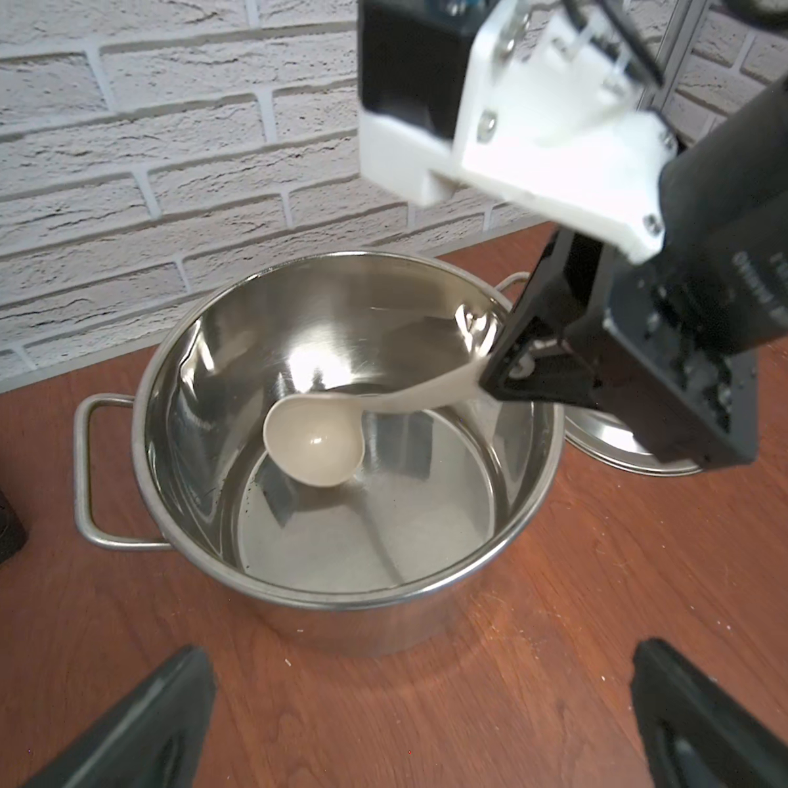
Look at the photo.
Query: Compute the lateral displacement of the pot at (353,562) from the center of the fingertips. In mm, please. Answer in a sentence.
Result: The lateral move that lines the hand up with the pot at (353,562) is 61 millimeters to the left.
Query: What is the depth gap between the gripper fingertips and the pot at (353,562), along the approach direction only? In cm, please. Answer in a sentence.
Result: Along where the gripper points, the separation between its tips and the pot at (353,562) is 21.4 centimeters.
